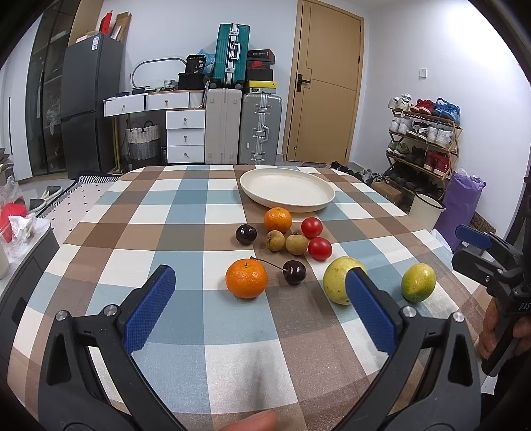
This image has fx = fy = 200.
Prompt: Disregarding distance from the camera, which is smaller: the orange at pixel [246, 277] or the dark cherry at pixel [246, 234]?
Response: dark cherry

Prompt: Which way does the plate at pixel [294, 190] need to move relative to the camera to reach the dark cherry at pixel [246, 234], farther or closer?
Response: closer

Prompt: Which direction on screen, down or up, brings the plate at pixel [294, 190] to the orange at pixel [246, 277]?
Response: down

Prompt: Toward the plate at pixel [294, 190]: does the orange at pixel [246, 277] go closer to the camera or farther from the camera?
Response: farther

